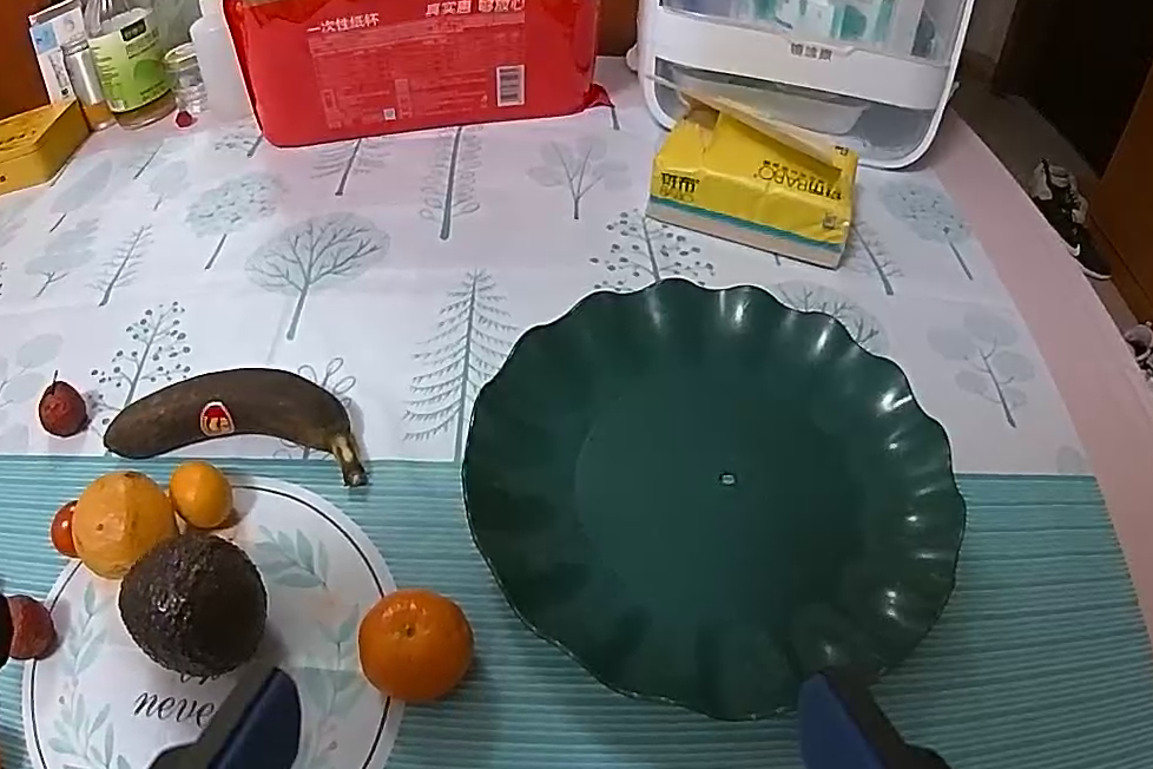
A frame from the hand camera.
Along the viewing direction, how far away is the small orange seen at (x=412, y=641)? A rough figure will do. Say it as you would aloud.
Twenty-six centimetres.
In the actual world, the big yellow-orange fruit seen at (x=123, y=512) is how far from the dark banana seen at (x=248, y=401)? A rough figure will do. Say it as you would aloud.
Nine centimetres.
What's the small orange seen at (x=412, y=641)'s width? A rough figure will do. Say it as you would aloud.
Four centimetres.
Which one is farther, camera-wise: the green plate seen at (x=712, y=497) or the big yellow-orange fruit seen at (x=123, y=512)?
The green plate.
